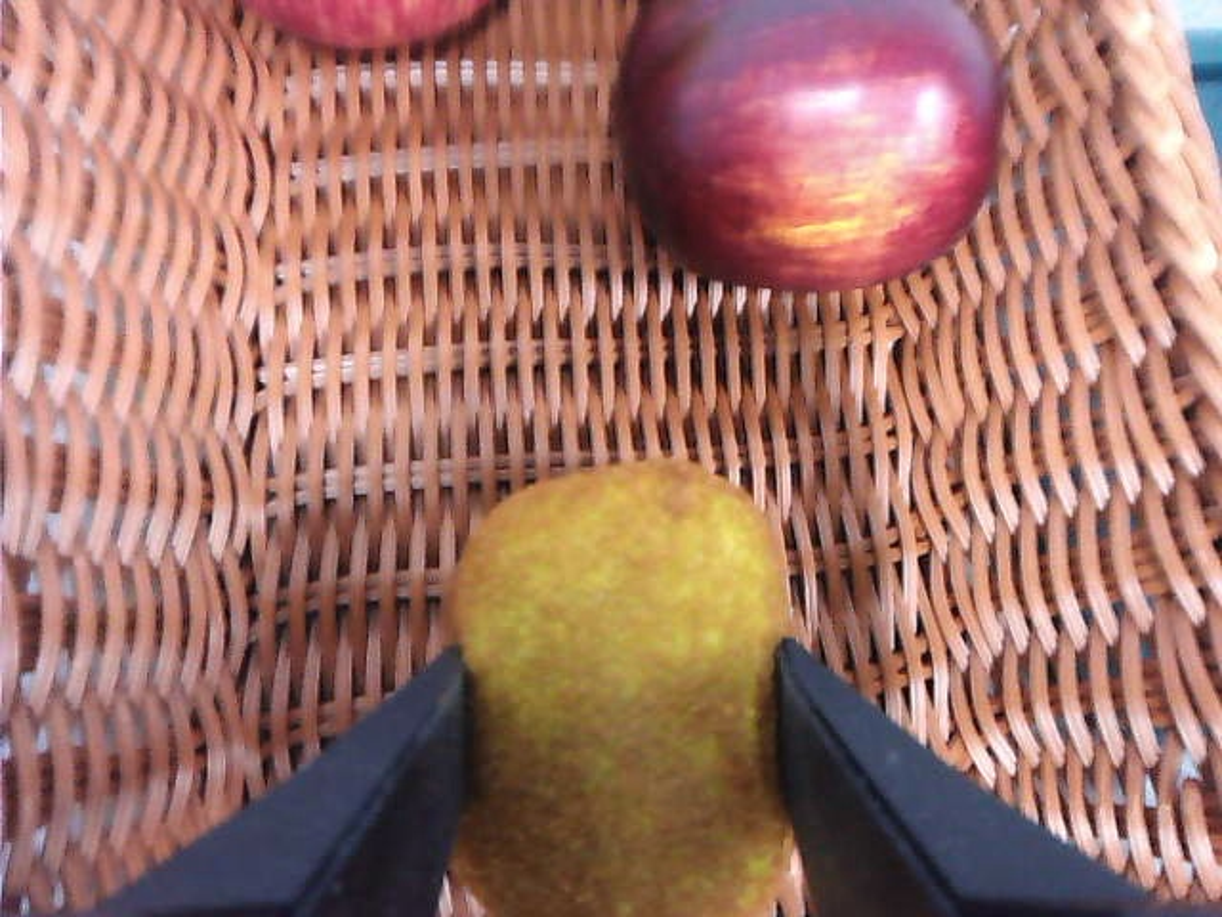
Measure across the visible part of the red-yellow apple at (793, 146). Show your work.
True size: about 6.4 cm
Opposite edges: (621, 146), (999, 146)
Size in the image = 999 - 621 = 378 px
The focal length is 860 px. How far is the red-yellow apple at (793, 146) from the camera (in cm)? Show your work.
Depth = focal length * true size / size in the image = 860 * 6.4 / 378 = 14.6 cm
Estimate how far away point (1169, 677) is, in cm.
13.2
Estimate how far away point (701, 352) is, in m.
0.179
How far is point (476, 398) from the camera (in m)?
0.172
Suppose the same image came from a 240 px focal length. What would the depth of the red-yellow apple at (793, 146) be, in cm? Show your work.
Depth = focal length * true size / size in the image = 240 * 6.4 / 378 = 4.1 cm
